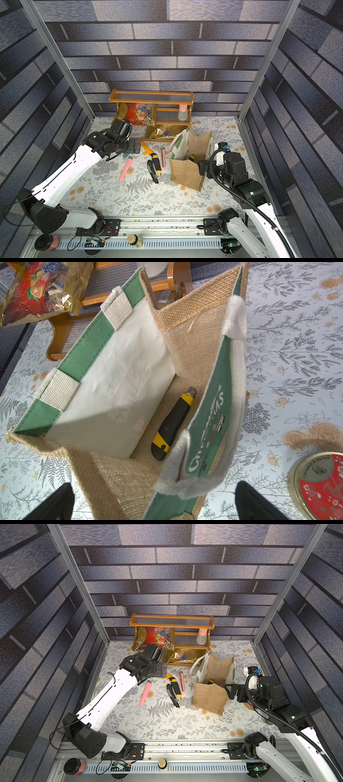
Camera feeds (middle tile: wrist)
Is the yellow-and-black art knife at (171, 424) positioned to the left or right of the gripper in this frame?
right
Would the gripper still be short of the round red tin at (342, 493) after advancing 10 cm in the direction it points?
no
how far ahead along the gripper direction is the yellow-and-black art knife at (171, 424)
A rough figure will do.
approx. 9 in
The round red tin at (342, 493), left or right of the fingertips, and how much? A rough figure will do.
10 in right
